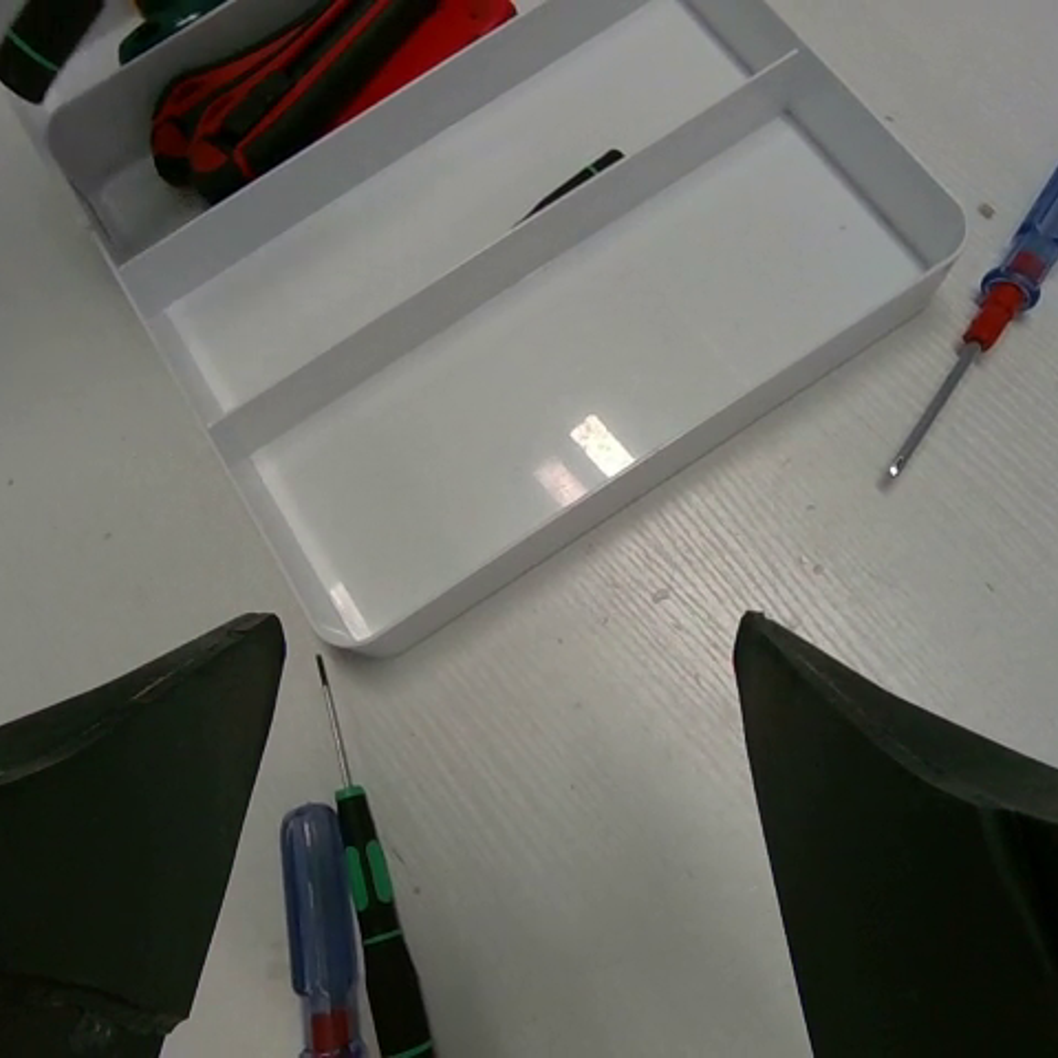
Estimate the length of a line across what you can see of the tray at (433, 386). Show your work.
Physical size ≈ 27.3 cm
Edges: (189, 400), (799, 42)
Apparent size = √((799 − 189)² + (400 − 42)²) = 707 px
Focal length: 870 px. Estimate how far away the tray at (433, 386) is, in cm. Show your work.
Distance = focal length × physical size ÷ apparent size = 870 × 27.3 ÷ 707 = 33.6 cm
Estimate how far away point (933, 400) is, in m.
0.315
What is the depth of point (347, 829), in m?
0.295
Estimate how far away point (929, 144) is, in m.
0.341
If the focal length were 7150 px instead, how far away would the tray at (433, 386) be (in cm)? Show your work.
Distance = focal length × physical size ÷ apparent size = 7150 × 27.3 ÷ 707 = 276.1 cm
